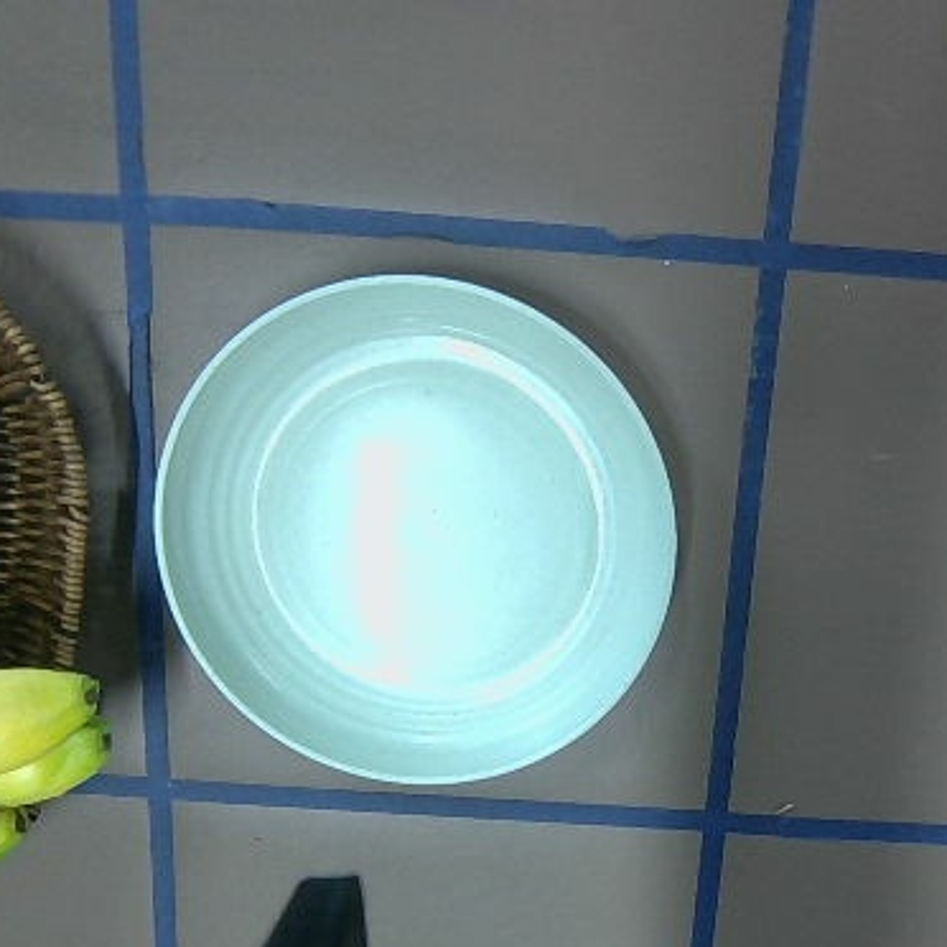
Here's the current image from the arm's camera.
The sideways correction needed to align the end effector with the plate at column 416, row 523 is 4.1in to the left.
The approach depth from the fingertips to the plate is about 12.4in.
